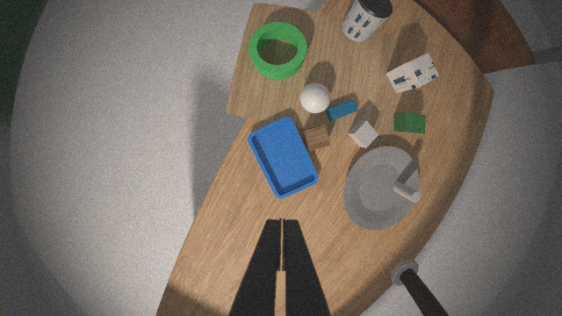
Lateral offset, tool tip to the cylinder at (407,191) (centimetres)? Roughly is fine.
right 25 centimetres
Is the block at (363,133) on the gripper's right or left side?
right
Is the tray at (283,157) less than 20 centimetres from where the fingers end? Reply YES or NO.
NO
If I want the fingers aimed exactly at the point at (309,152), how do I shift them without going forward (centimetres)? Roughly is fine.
right 5 centimetres, up 0 centimetres
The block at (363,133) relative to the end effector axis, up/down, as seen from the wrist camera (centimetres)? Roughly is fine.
up 4 centimetres
